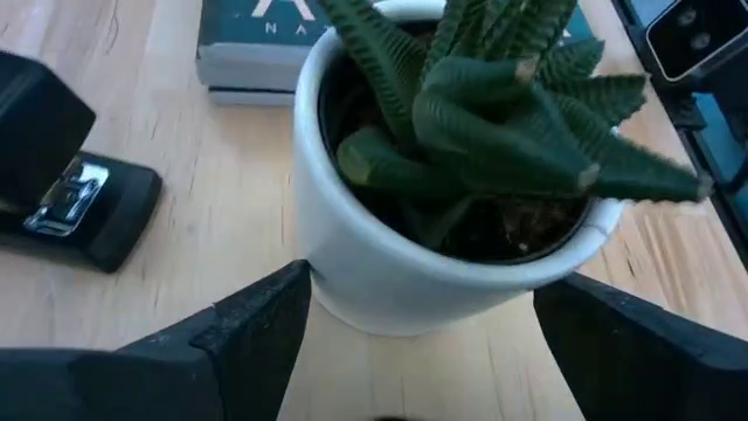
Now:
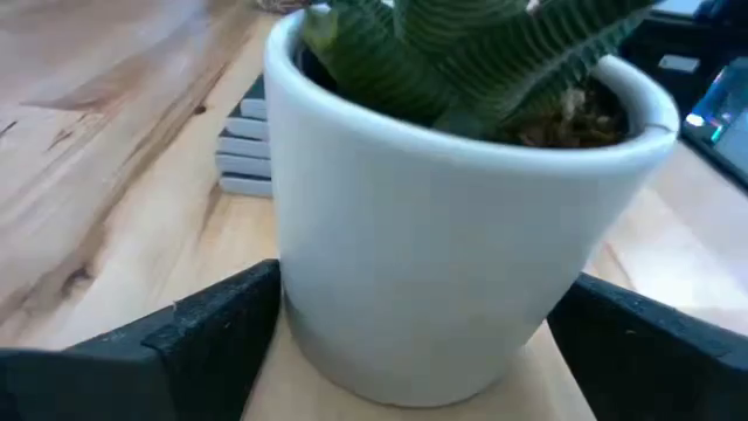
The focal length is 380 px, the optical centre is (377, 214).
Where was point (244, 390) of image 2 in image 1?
on the gripper
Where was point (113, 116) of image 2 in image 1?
out of view
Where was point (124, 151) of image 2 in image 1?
out of view
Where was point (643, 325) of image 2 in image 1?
on the gripper
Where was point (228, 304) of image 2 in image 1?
on the gripper
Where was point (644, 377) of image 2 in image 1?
on the gripper
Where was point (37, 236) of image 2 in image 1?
out of view
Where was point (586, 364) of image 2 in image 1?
on the gripper
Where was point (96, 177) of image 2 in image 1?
out of view
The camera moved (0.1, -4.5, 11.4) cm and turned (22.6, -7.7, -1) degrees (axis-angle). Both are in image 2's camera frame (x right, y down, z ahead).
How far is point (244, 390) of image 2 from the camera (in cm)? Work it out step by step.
Match in image 1: it moves with the camera, so can't triangulate
Estimated depth ≈ 8.0 cm
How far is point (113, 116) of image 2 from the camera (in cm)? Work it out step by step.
Match in image 1: out of view, so can't triangulate
Estimated depth ≈ 15.5 cm
